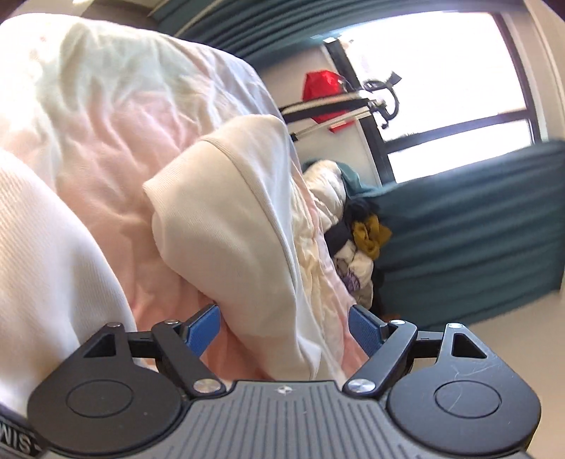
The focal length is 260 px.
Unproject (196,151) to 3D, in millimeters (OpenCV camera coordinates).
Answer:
(-77, -81, 209)

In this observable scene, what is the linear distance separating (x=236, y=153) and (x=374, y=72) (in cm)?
166.8

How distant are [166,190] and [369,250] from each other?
48.53 inches

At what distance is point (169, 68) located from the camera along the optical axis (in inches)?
9.83

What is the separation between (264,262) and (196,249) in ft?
0.193

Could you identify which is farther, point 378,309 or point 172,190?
point 378,309

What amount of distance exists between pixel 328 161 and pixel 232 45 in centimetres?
95.3

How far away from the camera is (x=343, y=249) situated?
1.234 meters

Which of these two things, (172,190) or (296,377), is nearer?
(172,190)

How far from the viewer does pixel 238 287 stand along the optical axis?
21.6cm

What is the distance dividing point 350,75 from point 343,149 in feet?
1.622

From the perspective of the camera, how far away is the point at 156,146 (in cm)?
22.3

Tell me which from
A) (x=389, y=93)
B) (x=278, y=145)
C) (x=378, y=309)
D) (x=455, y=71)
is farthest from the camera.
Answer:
(x=378, y=309)

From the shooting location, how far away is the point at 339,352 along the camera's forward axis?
58.8 centimetres

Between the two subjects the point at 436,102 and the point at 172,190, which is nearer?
the point at 172,190

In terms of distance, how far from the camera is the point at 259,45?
1221 mm

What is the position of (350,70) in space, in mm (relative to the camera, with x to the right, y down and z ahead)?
(394, -1069, 1323)

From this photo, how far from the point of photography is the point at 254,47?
48.55 inches

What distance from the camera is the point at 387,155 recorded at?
1.586 metres

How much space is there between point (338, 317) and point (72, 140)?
0.608 meters

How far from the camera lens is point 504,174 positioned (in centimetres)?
123.1

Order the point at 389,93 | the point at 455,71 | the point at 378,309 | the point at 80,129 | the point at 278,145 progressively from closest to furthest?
the point at 80,129 → the point at 278,145 → the point at 389,93 → the point at 455,71 → the point at 378,309

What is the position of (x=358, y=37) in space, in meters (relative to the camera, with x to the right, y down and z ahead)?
(0.463, -1.328, 1.247)
